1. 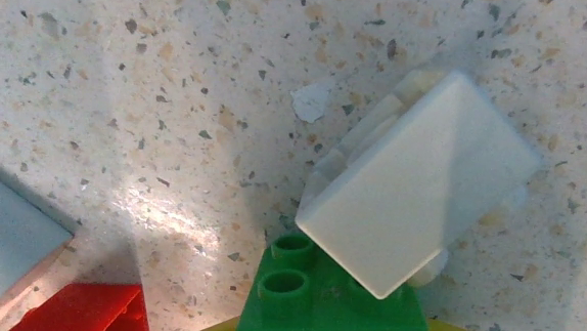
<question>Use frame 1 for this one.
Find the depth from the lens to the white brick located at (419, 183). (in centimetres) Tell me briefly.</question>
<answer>Somewhere near 5.7cm.</answer>
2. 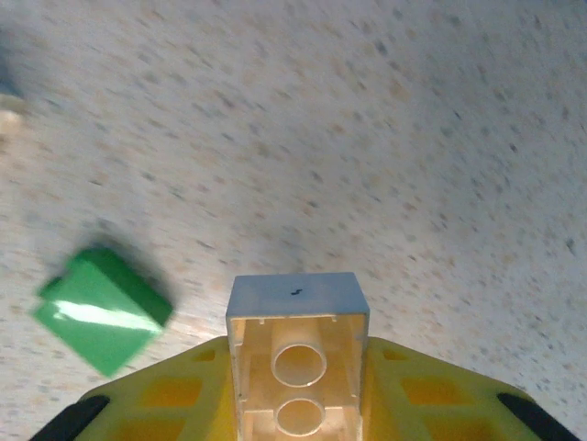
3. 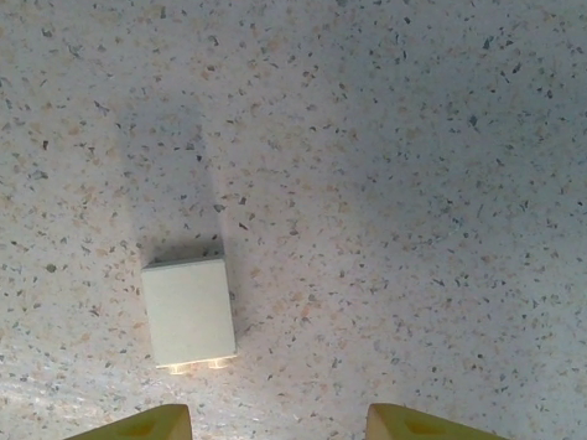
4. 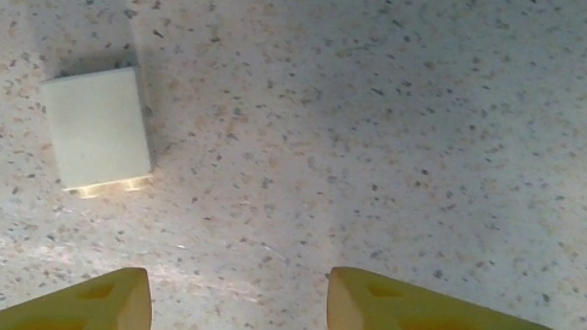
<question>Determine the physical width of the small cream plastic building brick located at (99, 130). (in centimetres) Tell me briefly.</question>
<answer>My estimate is 3.2cm.</answer>
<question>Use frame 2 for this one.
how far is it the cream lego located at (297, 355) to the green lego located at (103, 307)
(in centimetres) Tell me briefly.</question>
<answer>My estimate is 8.4cm.</answer>
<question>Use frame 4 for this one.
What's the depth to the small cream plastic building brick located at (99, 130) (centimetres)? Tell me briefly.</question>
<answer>Around 15.9cm.</answer>
